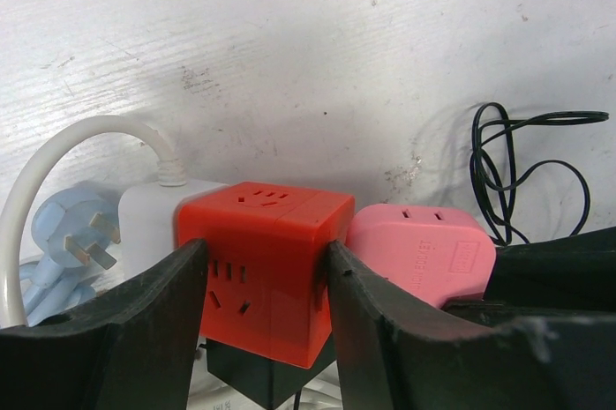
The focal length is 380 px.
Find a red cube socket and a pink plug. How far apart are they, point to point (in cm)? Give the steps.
Red cube socket: at (259, 220), depth: about 13.9 cm
Pink plug: at (418, 251), depth: about 14.4 cm
Offset in the image plane: about 6.1 cm
Depth offset = 14.4 - 13.9 = 0.5 cm
Total distance = sqrt(offset in the image plane^2 + depth offset^2) = sqrt(6.1^2 + 0.5^2) = 6.1 cm
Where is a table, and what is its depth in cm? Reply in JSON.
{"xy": [348, 75], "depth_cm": 21.8}
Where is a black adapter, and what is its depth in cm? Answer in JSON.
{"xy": [259, 383], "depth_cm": 16.8}
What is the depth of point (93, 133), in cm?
19.0
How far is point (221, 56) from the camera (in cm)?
19.9
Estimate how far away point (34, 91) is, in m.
0.182
